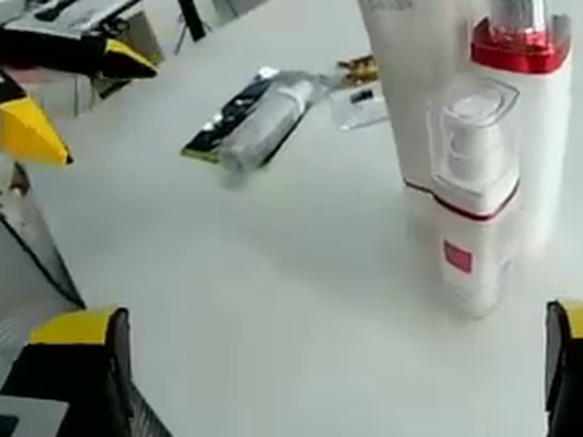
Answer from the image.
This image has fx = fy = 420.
From where the camera sits, does the surface at (253, 158) lie nearer than the surface at (280, 286)? (Y/N)
Answer: N
Checking: how far is the surface at (95, 239) from the surface at (62, 187)? No need to be exact.
Answer: ~6 inches
Could you estimate how far the surface at (95, 239) is from the camera? No need to be exact.
Answer: ~14 inches
What is the distance between the camera and the surface at (71, 16)? No need to be exact.
Answer: ~26 inches
